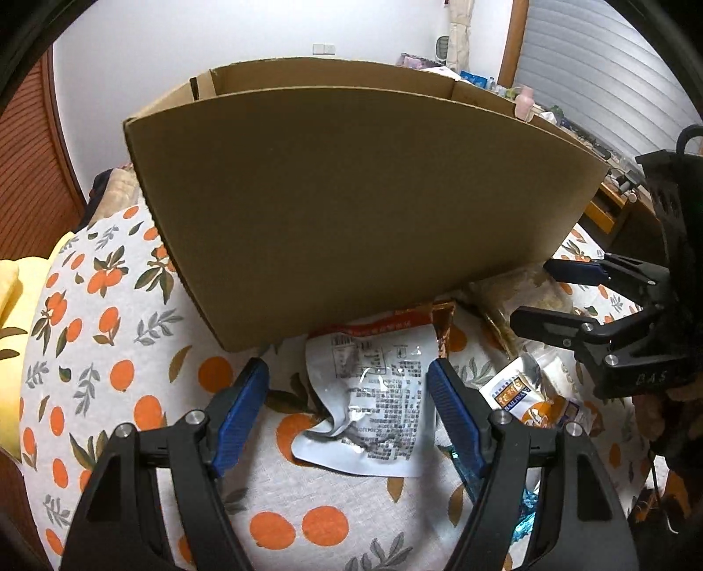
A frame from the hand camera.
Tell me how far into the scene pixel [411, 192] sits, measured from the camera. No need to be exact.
~4 inches
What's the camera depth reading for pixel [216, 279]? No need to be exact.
~4 inches
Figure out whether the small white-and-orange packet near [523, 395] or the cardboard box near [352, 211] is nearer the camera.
the cardboard box
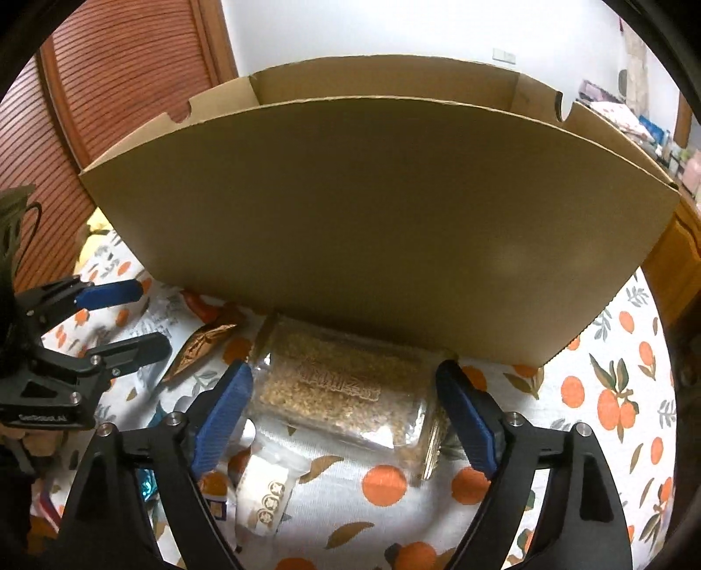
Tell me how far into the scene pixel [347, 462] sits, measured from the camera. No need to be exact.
~4 inches
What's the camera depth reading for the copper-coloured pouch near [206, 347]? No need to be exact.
~5 inches
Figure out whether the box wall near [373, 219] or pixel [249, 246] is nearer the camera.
the box wall near [373, 219]
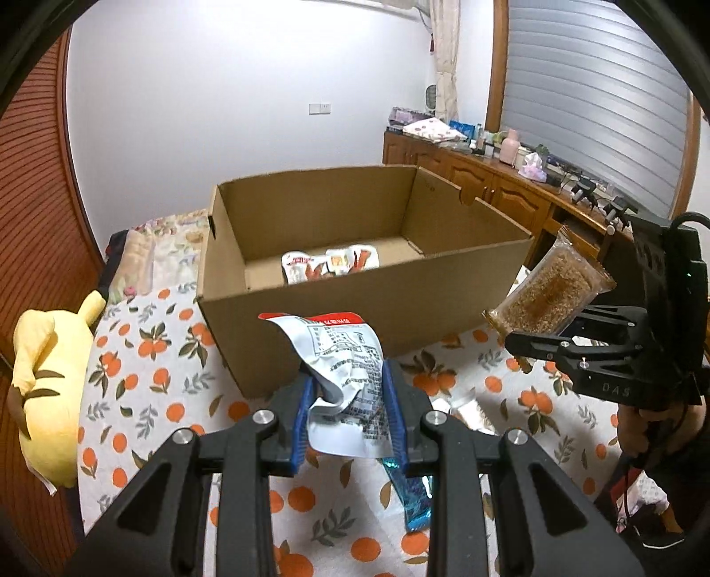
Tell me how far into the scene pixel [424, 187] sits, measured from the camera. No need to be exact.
~15 inches
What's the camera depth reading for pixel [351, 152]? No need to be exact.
~80 inches
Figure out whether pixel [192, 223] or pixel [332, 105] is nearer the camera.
pixel [192, 223]
